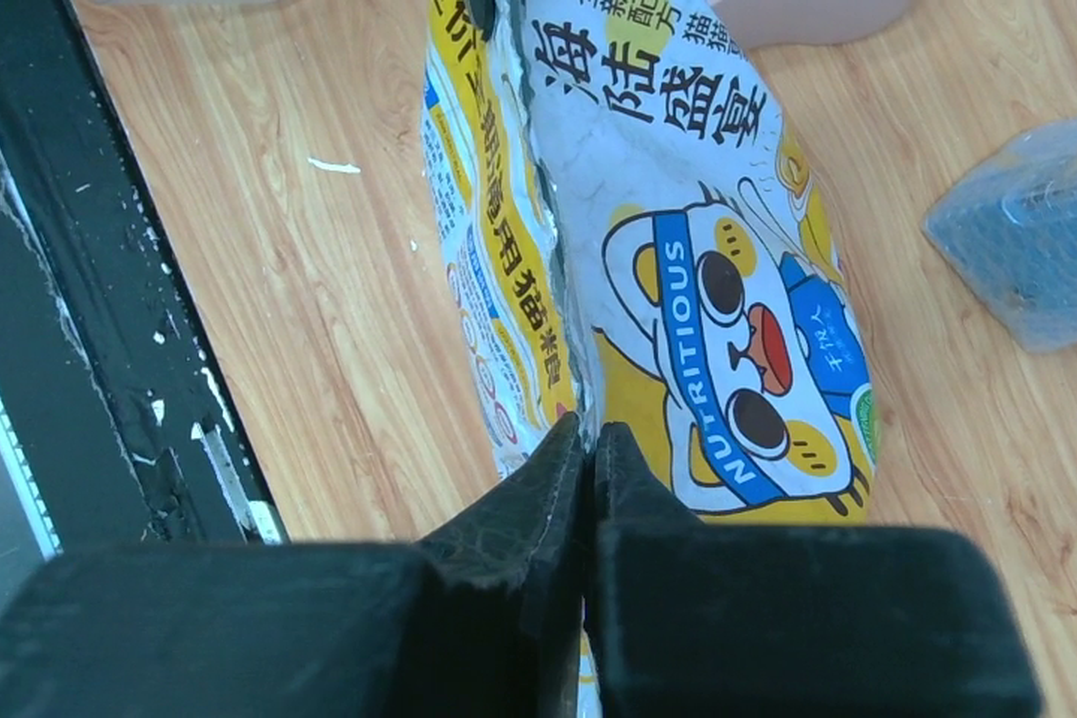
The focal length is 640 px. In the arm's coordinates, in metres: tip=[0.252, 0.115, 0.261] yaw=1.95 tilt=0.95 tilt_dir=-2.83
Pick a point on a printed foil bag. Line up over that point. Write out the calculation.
Printed foil bag: at (646, 280)
Spot straight below the gripper: (580, 415)
Gap right in the image ~ 0.018 m
Gap up in the image ~ 0.045 m
Image right, in the arm's axes = (cos(yaw), sin(yaw)) = (cos(1.95), sin(1.95)) = (-0.370, 0.929)
Image up, in the arm's axes = (-sin(yaw), cos(yaw)) = (-0.929, -0.370)
Move = gap right * image right + gap up * image up = 0.018 * (-0.370, 0.929) + 0.045 * (-0.929, -0.370) = (-0.048, 0.000) m
Target = tip + move = (0.252, 0.115) + (-0.048, 0.000) = (0.204, 0.115) m
Distance to move = sqrt((-0.048)**2 + 0.000**2) = 0.048 m
Lined up to begin with (within 0.02 m)? 0.048 >= 0.02, so no
